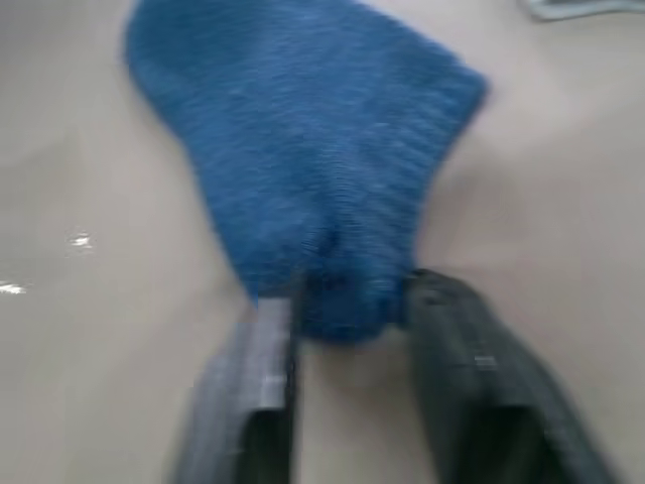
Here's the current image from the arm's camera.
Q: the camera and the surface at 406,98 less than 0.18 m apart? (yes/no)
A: Yes.
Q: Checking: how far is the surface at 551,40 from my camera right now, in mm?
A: 131
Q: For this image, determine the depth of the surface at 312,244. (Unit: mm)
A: 101
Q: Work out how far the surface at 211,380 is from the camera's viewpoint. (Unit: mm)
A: 63
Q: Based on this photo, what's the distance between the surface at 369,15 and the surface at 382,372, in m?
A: 0.112
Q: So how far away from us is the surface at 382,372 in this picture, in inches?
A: 3.7
